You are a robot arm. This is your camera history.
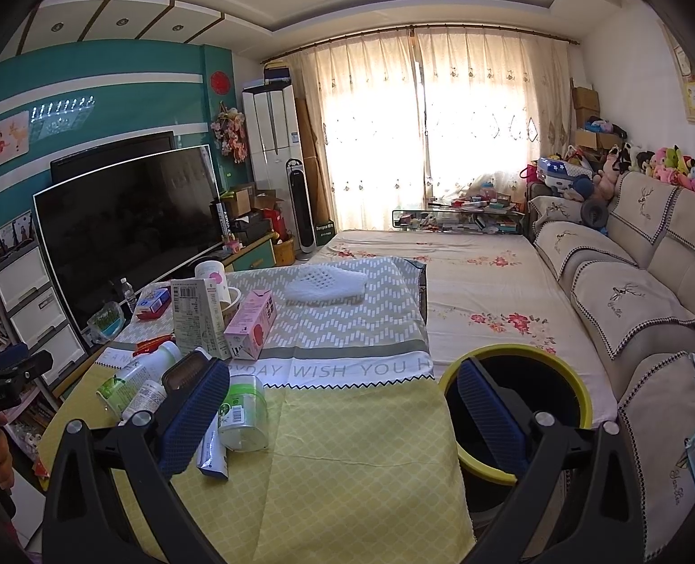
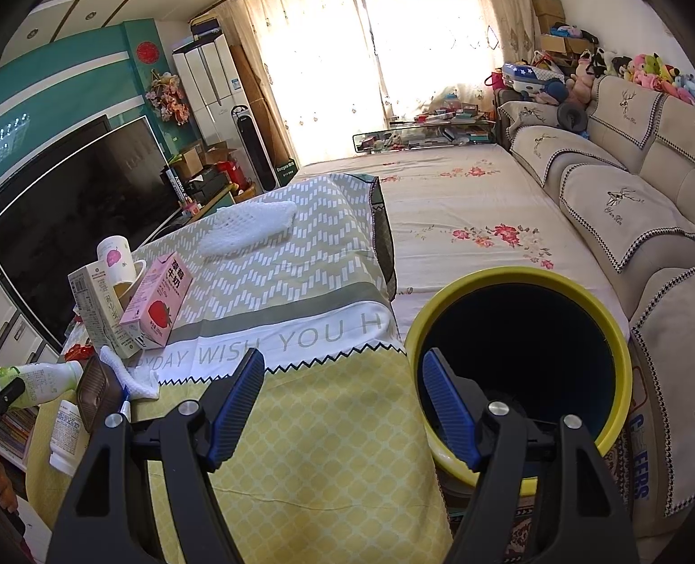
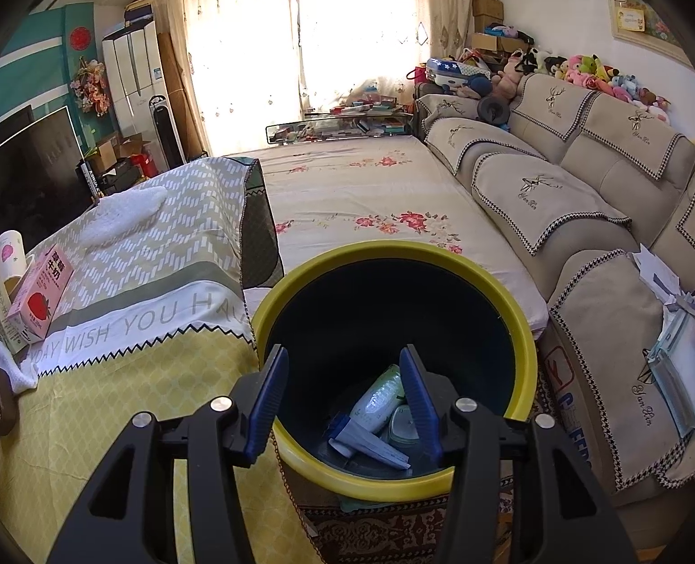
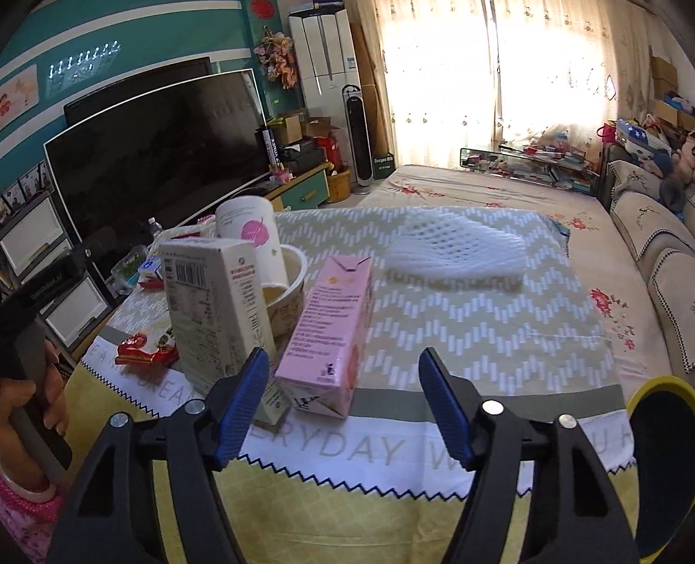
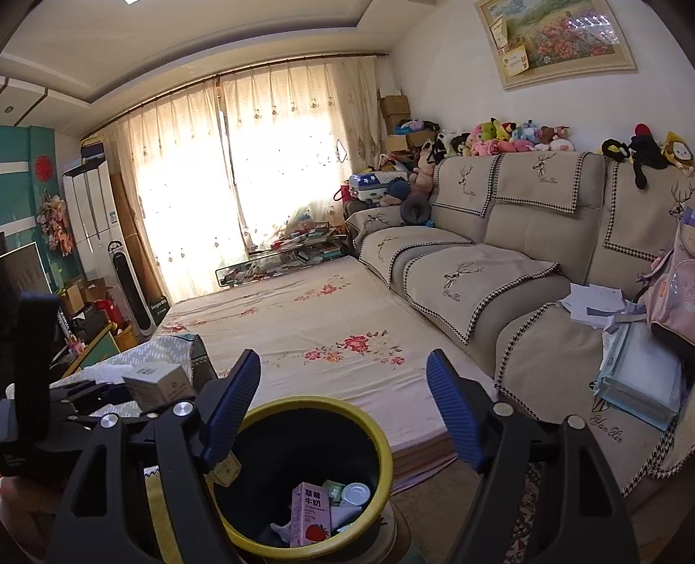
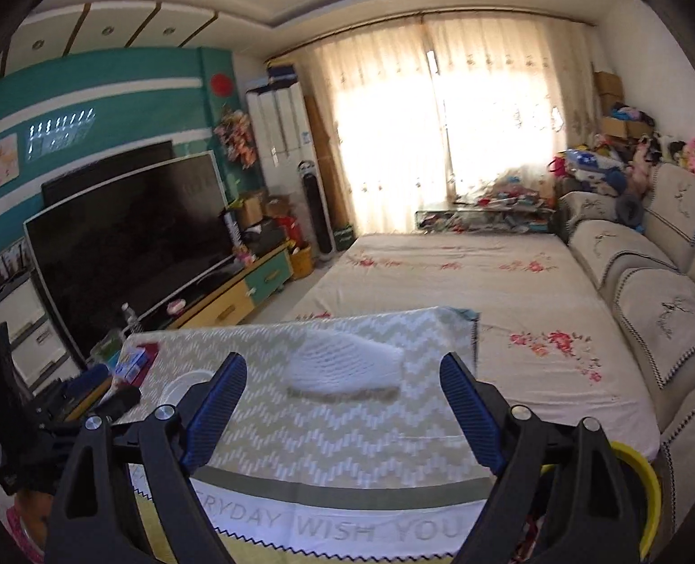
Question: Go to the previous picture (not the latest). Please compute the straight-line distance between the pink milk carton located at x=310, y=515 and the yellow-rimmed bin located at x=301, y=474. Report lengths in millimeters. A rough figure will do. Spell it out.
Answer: Eighty-six millimetres

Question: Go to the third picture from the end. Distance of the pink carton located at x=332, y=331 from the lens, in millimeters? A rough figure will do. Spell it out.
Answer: One hundred seventy millimetres

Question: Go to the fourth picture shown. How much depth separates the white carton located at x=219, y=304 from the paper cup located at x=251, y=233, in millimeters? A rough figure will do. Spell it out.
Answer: Fifty-six millimetres

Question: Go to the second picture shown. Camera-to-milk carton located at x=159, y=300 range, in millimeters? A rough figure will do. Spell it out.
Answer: Two hundred fifty-four millimetres

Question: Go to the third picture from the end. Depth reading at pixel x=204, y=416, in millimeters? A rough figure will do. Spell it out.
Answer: Sixty-six millimetres

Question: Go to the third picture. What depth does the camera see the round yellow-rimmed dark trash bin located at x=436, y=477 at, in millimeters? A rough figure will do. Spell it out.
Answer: One hundred twenty-seven millimetres

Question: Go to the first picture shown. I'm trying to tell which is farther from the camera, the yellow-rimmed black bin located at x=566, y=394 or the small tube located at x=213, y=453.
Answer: The yellow-rimmed black bin

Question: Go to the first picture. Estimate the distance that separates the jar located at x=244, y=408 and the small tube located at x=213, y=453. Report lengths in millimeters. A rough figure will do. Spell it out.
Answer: Sixty millimetres

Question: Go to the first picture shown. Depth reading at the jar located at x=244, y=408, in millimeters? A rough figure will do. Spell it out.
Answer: Two hundred thirty millimetres

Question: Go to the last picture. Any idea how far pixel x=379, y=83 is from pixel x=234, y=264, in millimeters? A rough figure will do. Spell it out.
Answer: Two thousand ninety-one millimetres

